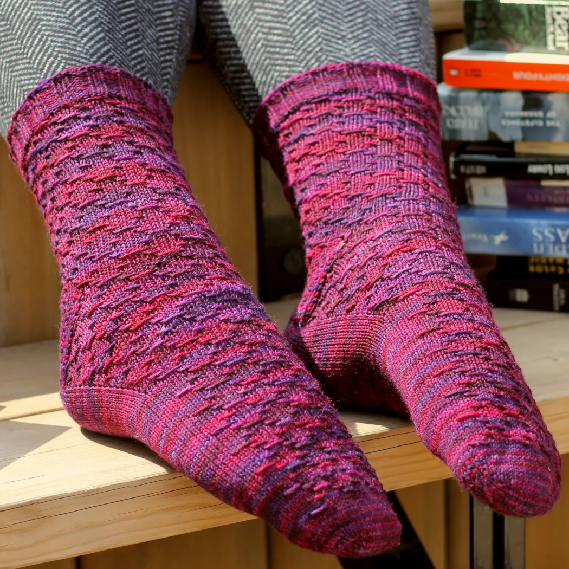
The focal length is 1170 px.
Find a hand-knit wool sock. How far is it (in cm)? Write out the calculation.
Pixel: (182, 321)
Edge pixels: (35, 89), (339, 554)
Apparent size = √((339 − 35)² + (554 − 89)²) = 556 px
Actual size ≈ 29.0 cm
Depth = focal length × actual size ÷ apparent size = 1170 × 29.0 ÷ 556 = 61.0 cm
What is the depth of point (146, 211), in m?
0.63
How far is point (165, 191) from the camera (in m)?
0.65
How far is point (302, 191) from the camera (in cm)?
72.8
